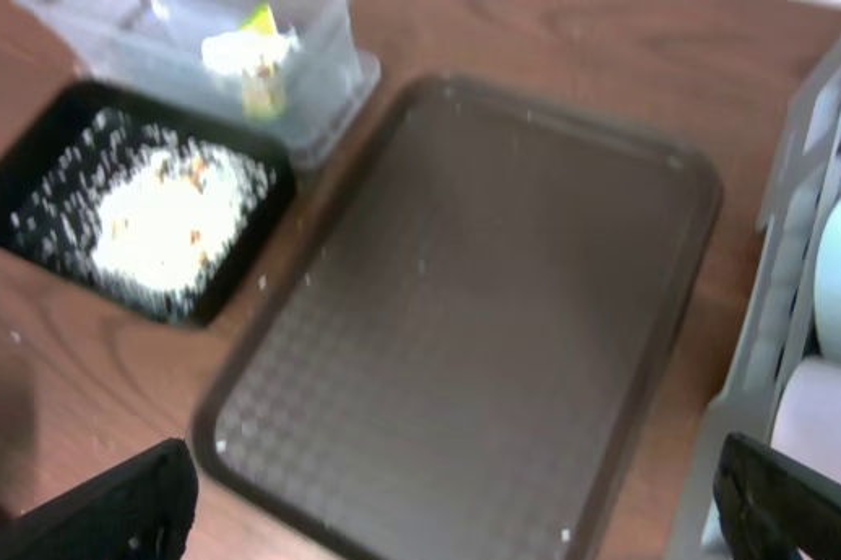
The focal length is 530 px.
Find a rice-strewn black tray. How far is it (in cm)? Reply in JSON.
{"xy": [101, 122], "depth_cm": 53.6}
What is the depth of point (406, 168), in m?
0.476
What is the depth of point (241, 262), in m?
0.438
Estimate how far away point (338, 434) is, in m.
0.390
